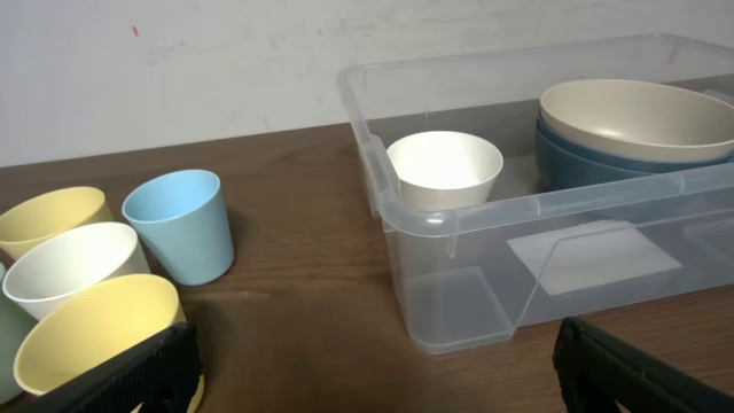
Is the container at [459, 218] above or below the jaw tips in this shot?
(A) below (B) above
(B) above
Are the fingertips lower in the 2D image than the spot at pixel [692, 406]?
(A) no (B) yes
(A) no
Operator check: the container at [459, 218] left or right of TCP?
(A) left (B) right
(B) right
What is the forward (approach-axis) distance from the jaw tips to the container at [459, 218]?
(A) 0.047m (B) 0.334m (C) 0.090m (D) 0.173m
(C) 0.090m
